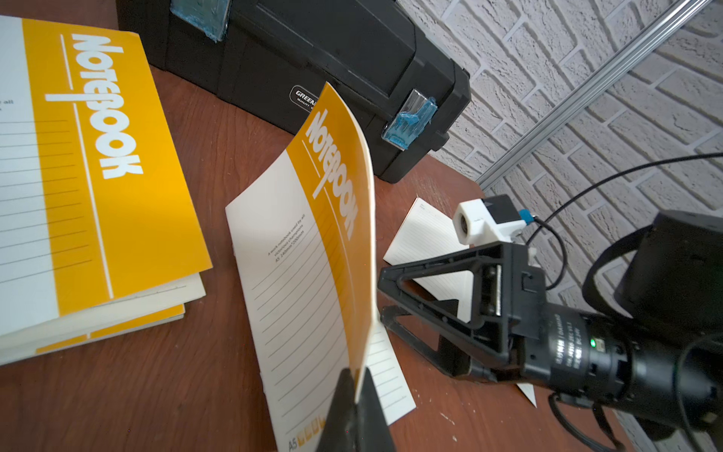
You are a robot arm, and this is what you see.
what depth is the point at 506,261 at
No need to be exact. ~16cm
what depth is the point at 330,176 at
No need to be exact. ~15cm
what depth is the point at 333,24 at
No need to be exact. ~27cm
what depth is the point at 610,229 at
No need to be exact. ~55cm
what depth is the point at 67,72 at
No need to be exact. ~16cm
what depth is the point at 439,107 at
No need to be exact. ~34cm
